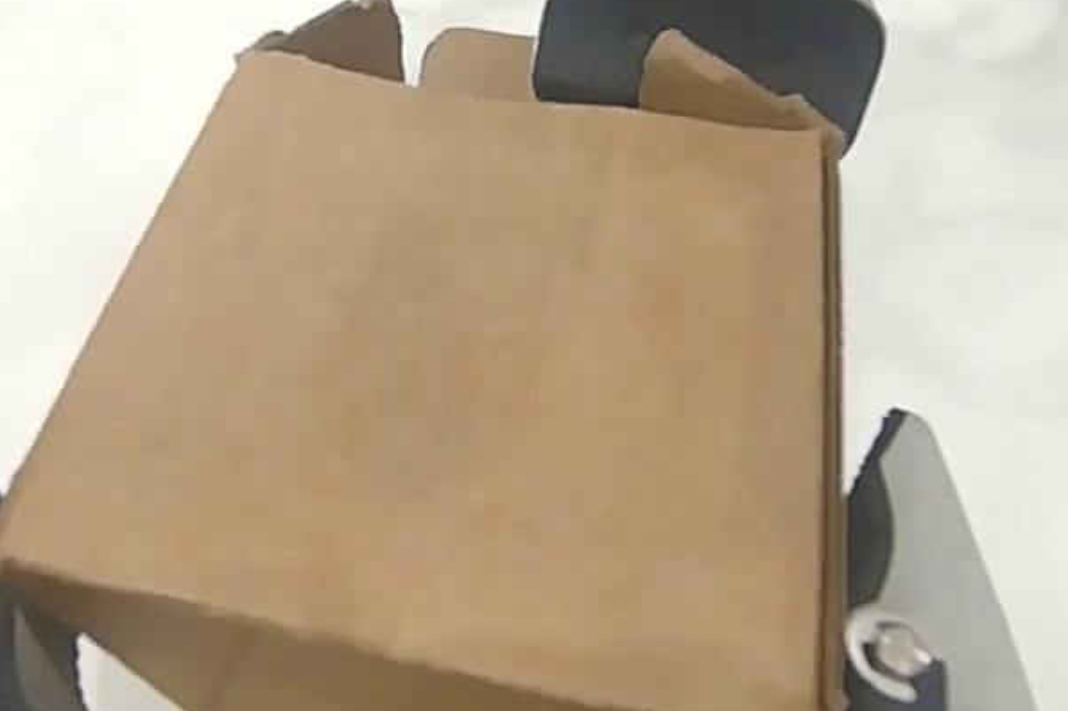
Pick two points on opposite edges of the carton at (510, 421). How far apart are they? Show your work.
True span ≈ 8.0 cm
Endpoints: (101, 317), (839, 505)
Span in the image = √((839 - 101)² + (505 - 317)²) = 762 px
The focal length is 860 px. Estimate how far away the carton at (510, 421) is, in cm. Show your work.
Depth = focal length · true span / span in the image = 860 · 8.0 / 762 = 9.0 cm
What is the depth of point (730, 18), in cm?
14.2
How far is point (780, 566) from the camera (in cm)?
7.9
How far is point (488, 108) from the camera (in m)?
0.113
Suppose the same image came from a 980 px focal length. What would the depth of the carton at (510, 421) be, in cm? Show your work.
Depth = focal length · true span / span in the image = 980 · 8.0 / 762 = 10.3 cm
